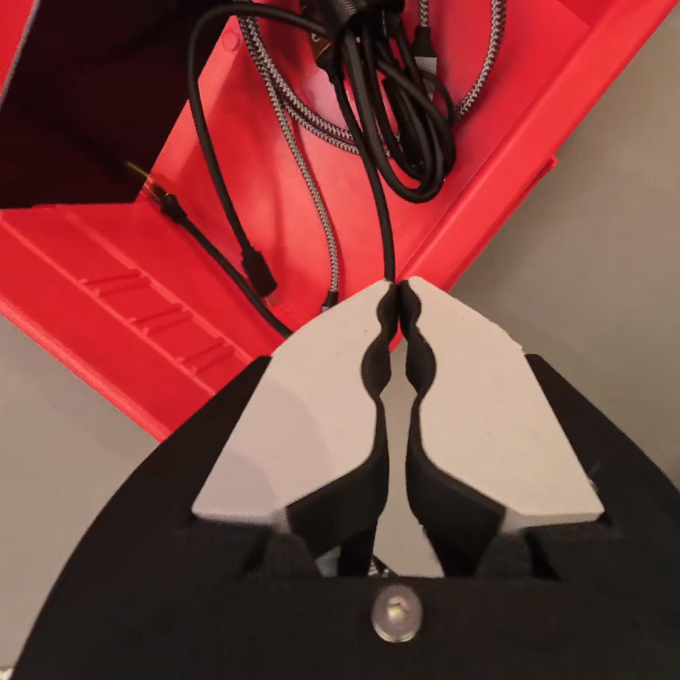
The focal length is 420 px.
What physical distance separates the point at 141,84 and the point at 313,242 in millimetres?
94

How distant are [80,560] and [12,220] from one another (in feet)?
0.524

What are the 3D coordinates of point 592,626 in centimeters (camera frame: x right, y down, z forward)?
(2.9, 3.2, 4.6)

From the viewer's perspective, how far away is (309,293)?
0.735ft

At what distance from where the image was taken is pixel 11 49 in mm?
241

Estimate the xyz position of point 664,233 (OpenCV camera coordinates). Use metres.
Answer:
(0.142, -0.047, 0.162)

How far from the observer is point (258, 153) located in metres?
0.212

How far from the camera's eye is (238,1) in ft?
0.534

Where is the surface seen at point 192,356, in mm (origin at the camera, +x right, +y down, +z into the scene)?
(-54, 5, 174)

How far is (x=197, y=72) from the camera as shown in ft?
0.594

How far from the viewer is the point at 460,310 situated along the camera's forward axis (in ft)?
0.346

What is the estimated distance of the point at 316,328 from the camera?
0.343 ft

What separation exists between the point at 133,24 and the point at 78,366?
125 millimetres

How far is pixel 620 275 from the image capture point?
173 millimetres

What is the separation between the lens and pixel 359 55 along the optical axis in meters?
0.148
